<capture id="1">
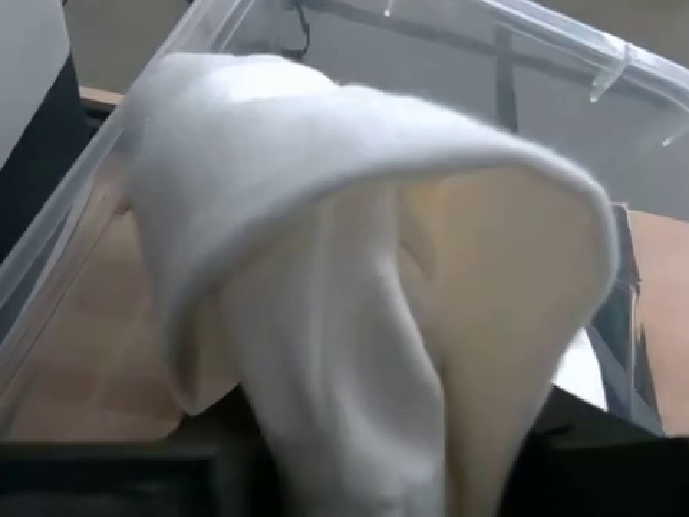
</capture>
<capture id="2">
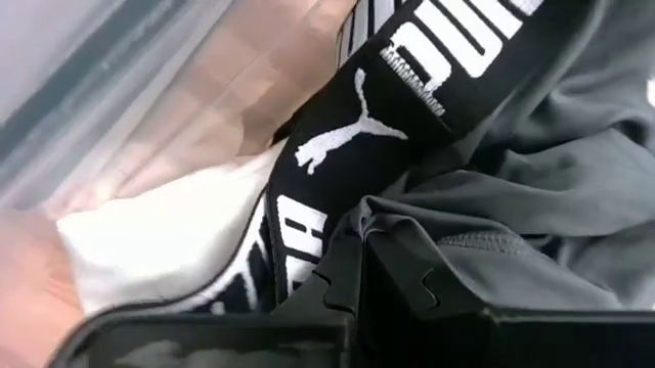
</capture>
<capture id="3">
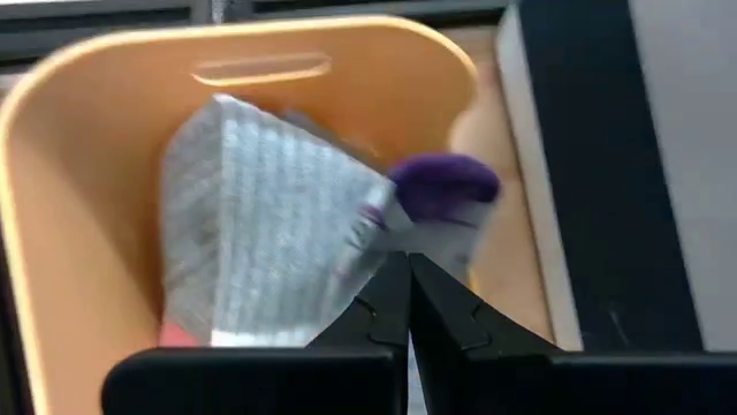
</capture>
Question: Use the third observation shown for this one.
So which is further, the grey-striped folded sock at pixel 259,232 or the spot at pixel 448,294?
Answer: the grey-striped folded sock at pixel 259,232

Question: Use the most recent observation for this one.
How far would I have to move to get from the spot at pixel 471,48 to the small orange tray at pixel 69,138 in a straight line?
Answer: about 8.3 inches

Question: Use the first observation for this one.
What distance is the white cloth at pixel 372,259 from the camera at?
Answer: about 2.8 inches

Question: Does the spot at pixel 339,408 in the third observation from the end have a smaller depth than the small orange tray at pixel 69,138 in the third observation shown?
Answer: yes

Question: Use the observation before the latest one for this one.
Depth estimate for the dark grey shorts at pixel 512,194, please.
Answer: about 6.1 inches

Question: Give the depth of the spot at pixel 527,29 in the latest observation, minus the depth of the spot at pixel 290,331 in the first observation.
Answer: 5.1 inches

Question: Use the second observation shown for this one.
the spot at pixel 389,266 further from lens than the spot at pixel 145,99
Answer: no

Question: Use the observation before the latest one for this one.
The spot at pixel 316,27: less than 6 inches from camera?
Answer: no

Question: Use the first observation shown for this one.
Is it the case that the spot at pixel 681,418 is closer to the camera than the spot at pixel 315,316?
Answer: no

